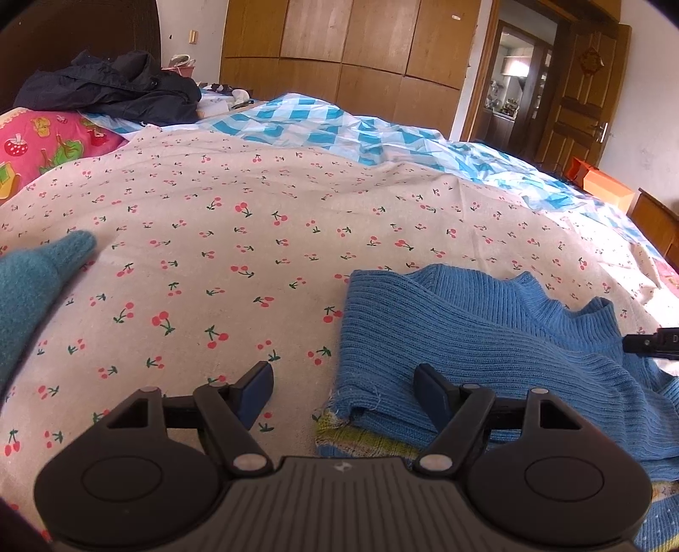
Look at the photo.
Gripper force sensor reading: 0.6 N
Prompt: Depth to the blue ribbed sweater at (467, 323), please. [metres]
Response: 0.189 m.

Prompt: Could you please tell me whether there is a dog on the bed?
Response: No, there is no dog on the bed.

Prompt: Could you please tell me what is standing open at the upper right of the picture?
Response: It is a brown wooden door.

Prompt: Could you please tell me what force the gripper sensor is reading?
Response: 0.6 N

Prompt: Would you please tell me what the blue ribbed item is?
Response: It is a folded knit garment that looks like a sweater.

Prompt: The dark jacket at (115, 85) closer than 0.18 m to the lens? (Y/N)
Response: N.

